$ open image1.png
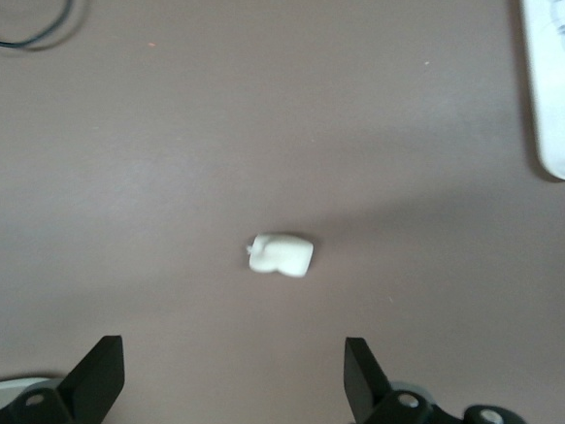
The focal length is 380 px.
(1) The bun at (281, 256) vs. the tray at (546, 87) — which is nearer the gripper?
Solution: Closer one's the bun.
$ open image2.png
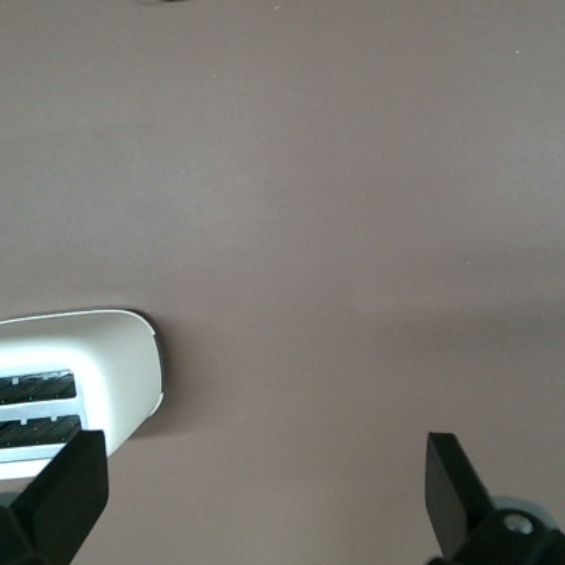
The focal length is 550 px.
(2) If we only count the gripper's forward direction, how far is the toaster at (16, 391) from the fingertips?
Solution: I'd say 13.5 inches.
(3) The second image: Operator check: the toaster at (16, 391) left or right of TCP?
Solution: Left, as far as I can tell.
